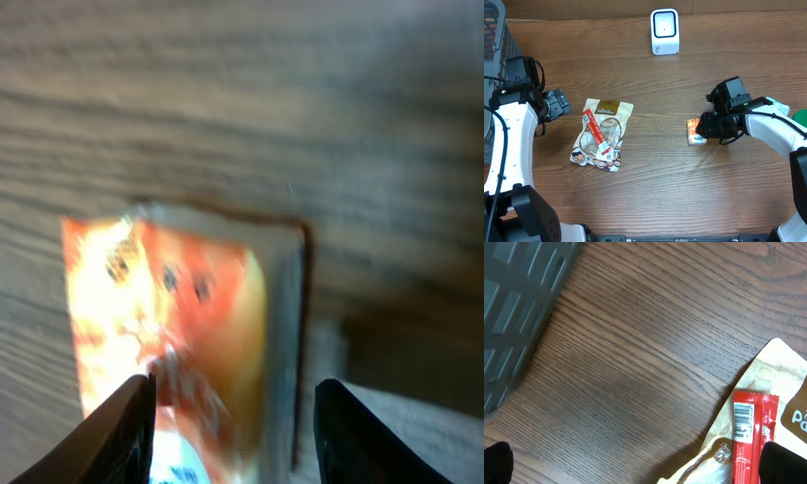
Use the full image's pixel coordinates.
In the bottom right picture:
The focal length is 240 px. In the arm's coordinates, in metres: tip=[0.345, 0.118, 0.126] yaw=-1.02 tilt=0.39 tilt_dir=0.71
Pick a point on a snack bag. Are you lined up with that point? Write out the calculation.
Snack bag: at (794, 422)
Going straight down, the gripper lands at: (640, 398)
Gap right in the picture ≈ 0.129 m
Gap up in the picture ≈ -0.014 m
Picture right, in the arm's axes = (cos(yaw), sin(yaw)) = (cos(-1.02), sin(-1.02)) = (0.523, -0.852)
Picture up, in the arm's axes = (-sin(yaw), cos(yaw)) = (0.852, 0.523)
Move = gap right · picture right + gap up · picture up = 0.129 · (0.523, -0.852) + (-0.014) · (0.852, 0.523) = (0.056, -0.117) m
Goal = tip + move = (0.345, 0.118) + (0.056, -0.117) = (0.401, 0.001) m
Length of the move = √(0.056² + (-0.117)²) = 0.130 m
Lined up (within 0.02 m)? 0.130 ≥ 0.02, so no
